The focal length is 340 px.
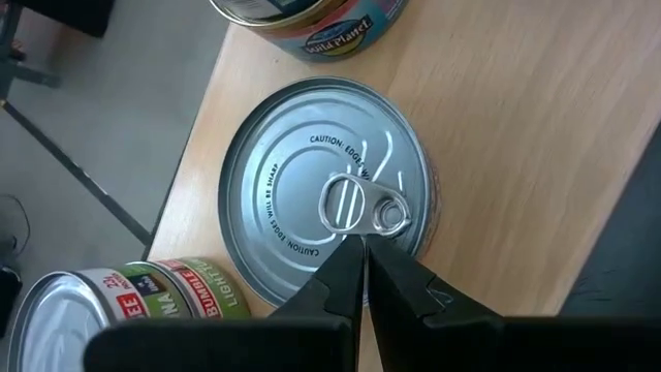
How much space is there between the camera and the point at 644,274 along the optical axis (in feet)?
0.694

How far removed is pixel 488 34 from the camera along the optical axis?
127mm

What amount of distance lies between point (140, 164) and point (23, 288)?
4.607 feet

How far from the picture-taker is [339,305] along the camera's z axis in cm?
6.2

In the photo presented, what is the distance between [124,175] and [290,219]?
1991 millimetres

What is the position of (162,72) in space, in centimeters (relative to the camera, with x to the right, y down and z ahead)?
(-86.6, -59.0, 168.3)

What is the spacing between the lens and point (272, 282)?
0.127 m

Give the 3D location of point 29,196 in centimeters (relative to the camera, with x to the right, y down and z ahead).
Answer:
(-204.9, 5.2, 222.9)

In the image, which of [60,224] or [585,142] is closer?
[585,142]

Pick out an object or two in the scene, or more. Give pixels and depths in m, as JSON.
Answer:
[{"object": "silver can lid", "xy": [329, 196], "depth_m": 0.119}]

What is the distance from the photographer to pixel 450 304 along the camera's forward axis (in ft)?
0.203

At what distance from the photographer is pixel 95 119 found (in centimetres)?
193.5

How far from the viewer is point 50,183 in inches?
83.40

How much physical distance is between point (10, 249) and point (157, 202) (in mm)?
1541

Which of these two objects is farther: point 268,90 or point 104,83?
point 104,83

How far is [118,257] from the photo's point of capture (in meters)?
1.761

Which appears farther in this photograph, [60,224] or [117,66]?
[60,224]

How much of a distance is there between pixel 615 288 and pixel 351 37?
0.768 ft
